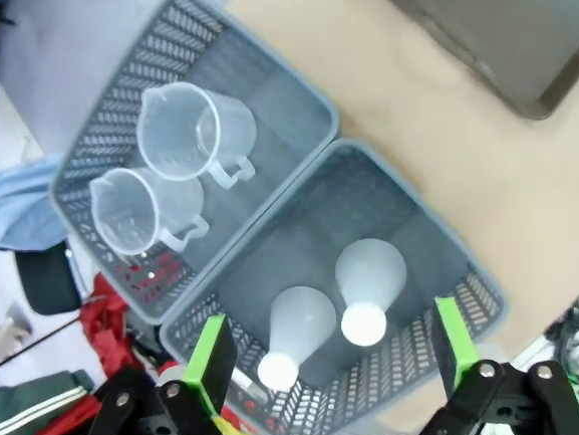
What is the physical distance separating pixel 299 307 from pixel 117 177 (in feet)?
0.830

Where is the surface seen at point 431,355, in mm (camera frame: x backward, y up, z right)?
(-333, -140, 144)

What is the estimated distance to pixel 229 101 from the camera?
1.225ft

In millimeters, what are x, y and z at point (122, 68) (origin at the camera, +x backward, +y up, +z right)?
(-342, 159, -180)

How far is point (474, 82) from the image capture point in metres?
0.360

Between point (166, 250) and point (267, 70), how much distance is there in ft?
0.884

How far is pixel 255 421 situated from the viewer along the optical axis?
379 millimetres

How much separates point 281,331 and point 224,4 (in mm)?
1395

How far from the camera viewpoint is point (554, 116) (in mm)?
339

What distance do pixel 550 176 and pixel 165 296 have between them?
488mm

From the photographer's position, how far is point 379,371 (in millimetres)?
394

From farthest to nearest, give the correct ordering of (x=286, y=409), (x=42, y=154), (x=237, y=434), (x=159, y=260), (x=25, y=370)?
(x=25, y=370), (x=42, y=154), (x=237, y=434), (x=159, y=260), (x=286, y=409)

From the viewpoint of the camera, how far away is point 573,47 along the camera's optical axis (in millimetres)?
307

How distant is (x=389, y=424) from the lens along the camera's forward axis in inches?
18.86

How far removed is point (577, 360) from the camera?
48.9 cm

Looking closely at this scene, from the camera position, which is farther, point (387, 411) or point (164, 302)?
point (387, 411)

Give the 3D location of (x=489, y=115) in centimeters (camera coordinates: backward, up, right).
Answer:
(-36.3, 11.7, 22.8)

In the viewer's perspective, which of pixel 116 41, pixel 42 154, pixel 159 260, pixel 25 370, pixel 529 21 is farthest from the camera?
pixel 25 370

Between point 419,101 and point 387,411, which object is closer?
point 419,101

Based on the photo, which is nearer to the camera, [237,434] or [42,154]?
[237,434]

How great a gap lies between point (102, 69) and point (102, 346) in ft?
4.331

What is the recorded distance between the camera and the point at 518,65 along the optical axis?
336 millimetres

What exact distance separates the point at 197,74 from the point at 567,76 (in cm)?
45.7
